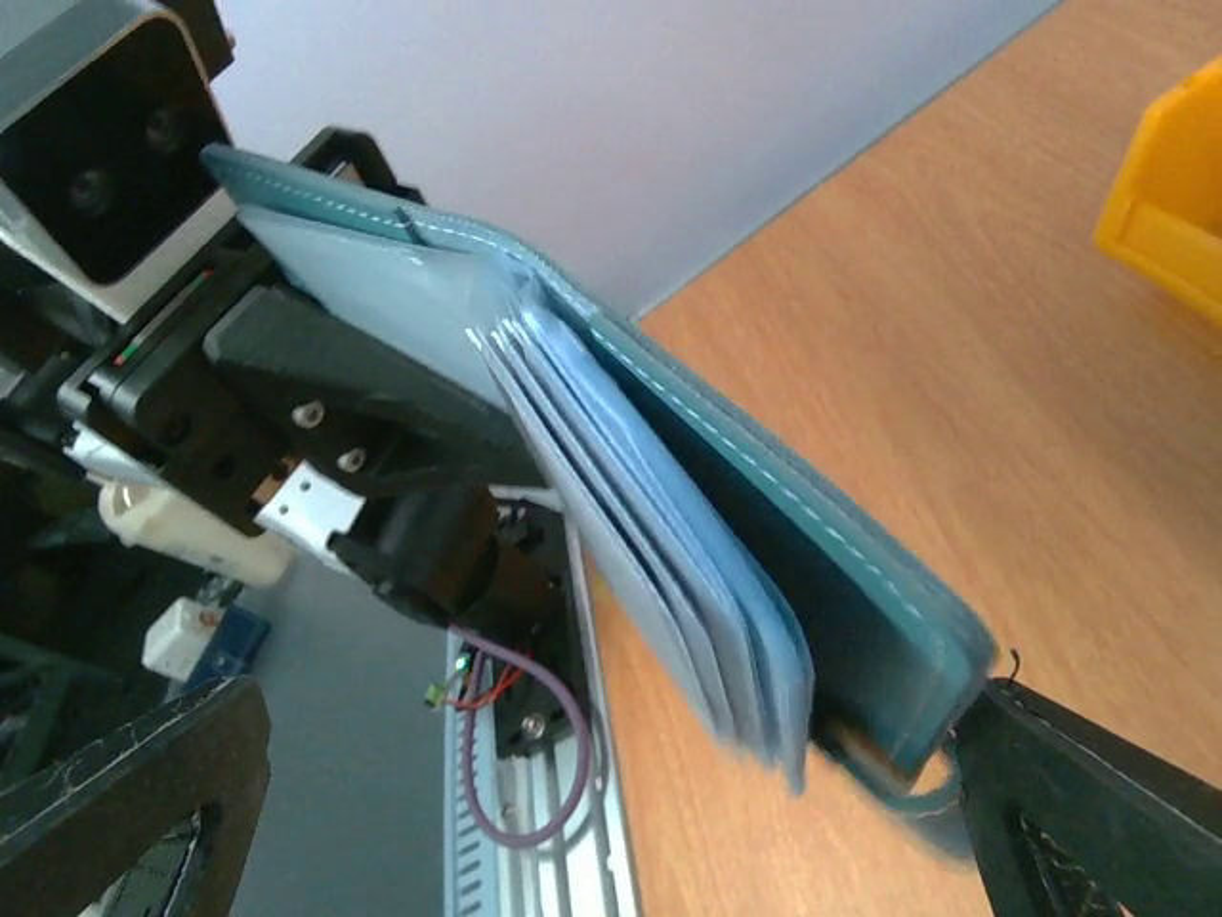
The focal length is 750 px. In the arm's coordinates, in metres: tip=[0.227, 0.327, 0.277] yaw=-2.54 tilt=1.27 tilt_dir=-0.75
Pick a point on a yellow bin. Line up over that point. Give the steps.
Yellow bin: pixel (1159, 224)
Where the gripper would land: below the picture
Gap right in the picture: about 0.150 m
Gap up in the picture: about 0.263 m
Picture right, in the arm's axes = (cos(yaw), sin(yaw)) = (cos(-2.54), sin(-2.54)) = (-0.824, -0.566)
Picture up, in the arm's axes = (-sin(yaw), cos(yaw)) = (0.566, -0.824)
Move = gap right * picture right + gap up * picture up = 0.150 * (-0.824, -0.566) + 0.263 * (0.566, -0.824) = (0.025, -0.302) m
Target = tip + move = (0.227, 0.327) + (0.025, -0.302) = (0.252, 0.025) m
Distance to move = sqrt(0.025^2 + (-0.302)^2) = 0.303 m
Lined up before moving (within 0.02 m)? 0.303 >= 0.02, so no
